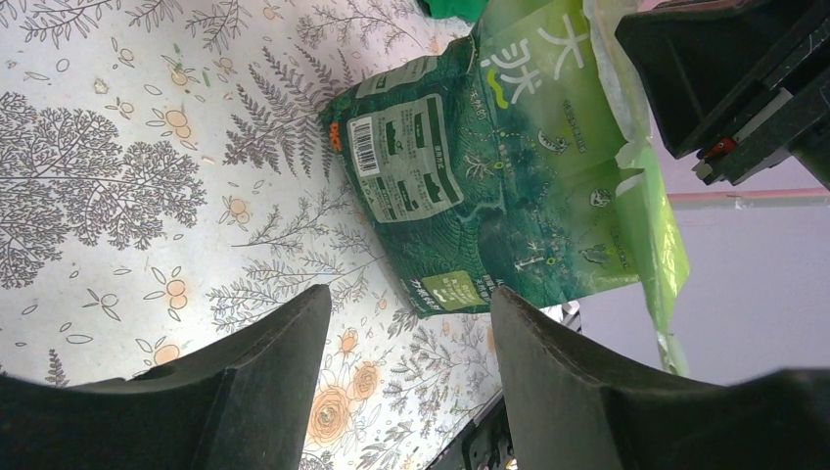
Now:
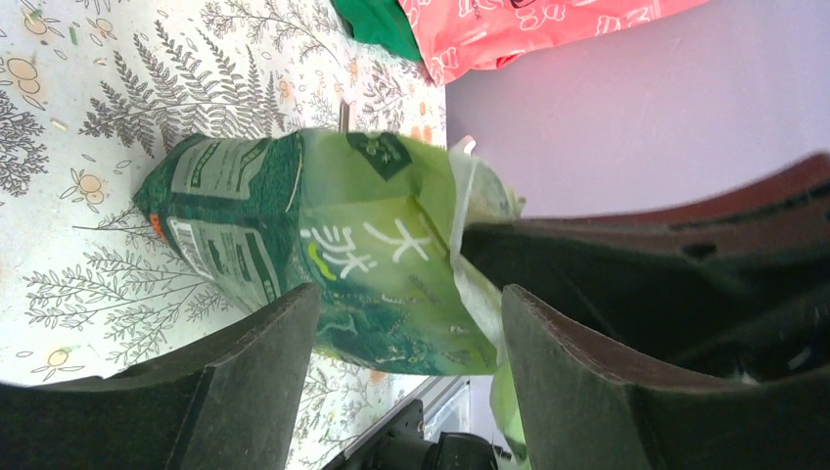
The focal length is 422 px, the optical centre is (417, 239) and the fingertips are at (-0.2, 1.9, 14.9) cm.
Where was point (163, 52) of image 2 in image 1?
[273, 74]
